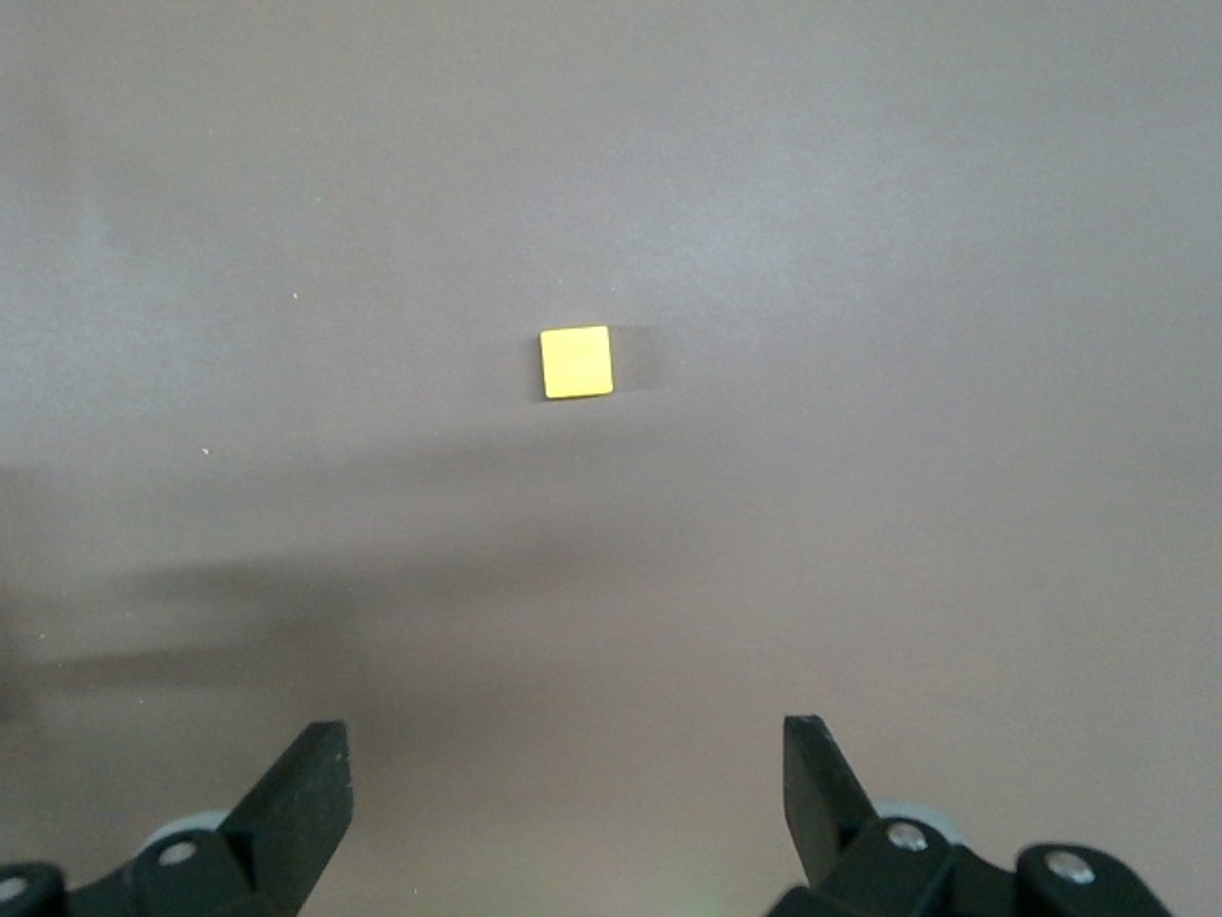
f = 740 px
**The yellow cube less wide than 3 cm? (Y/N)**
N

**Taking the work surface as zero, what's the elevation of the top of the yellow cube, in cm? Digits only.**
4.4

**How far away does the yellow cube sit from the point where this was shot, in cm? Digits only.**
55.4

